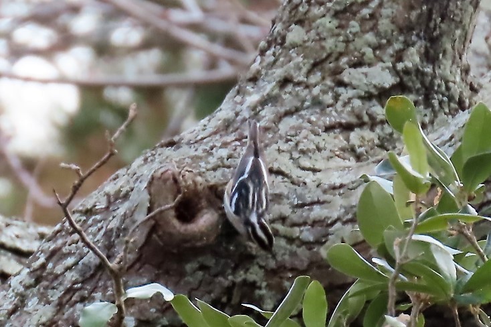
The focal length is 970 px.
### I'm curious how long the green leaf seen at <376, 213> is.
0.061 meters

### I'm curious how long the bare twig seen at <401, 262> is.
0.107 meters

### If I drew a straight line from the green leaf seen at <376, 213> to the bare twig seen at <401, 262>, how long would it be?
0.076 meters

### Please work out how wide the green leaf seen at <376, 213> is.
0.040 meters

### At what distance from the camera does the bare twig seen at <401, 262> appear?
0.866 meters

